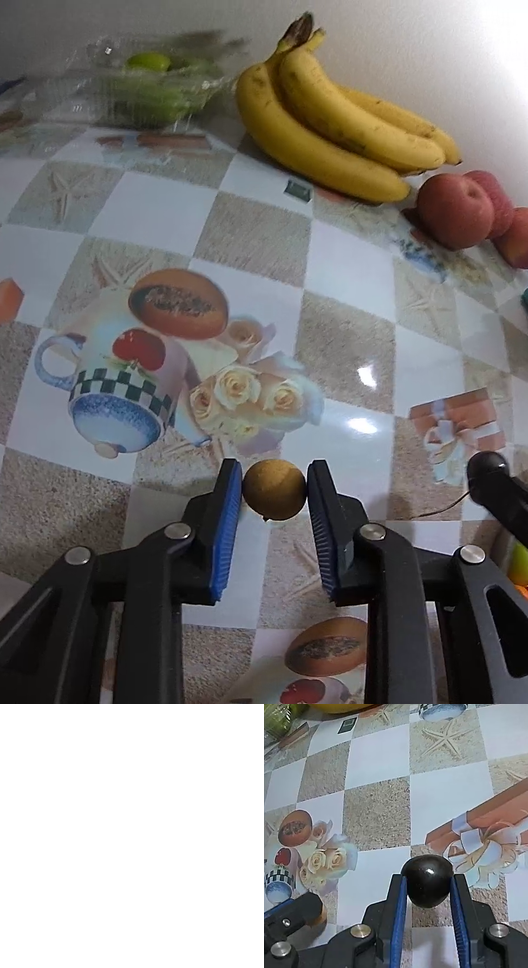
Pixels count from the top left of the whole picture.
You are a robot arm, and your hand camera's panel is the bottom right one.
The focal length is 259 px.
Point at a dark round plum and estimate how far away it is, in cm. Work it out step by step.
Pixel: (428, 881)
Edges: (422, 855), (437, 905)
Span in the image = sqrt((437 - 422)^2 + (905 - 855)^2) = 52 px
Real span ≈ 2.7 cm
Distance from the camera = focal length * real span / span in the image = 259 * 2.7 / 52 = 13.4 cm
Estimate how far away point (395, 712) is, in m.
0.260
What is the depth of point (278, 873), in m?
0.233
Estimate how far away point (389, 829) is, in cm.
20.8
